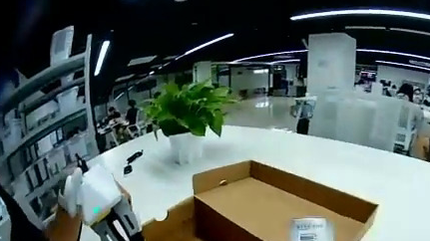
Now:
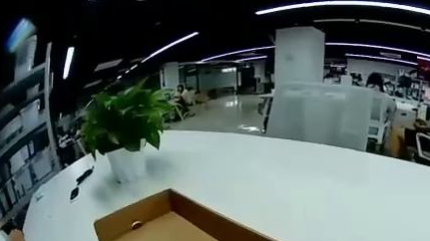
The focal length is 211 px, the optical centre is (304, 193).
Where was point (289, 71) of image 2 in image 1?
[322, 75]
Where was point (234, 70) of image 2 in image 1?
[266, 71]
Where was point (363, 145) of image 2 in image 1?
[391, 149]
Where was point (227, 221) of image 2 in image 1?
[301, 179]
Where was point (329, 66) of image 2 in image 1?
[360, 72]
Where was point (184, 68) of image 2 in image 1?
[216, 67]
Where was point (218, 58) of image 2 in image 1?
[251, 59]
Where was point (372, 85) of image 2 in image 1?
[402, 94]
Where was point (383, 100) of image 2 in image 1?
[411, 108]
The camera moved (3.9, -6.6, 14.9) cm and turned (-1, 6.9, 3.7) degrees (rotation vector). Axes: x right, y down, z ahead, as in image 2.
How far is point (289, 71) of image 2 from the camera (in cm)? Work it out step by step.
Match in image 1: (322, 75)
Lens distortion: too large to triangulate
Depth by eye ~ 466.6 cm
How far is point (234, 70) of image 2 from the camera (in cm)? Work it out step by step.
Match in image 1: (266, 71)
Lens distortion: too large to triangulate
Depth by eye ~ 484.8 cm
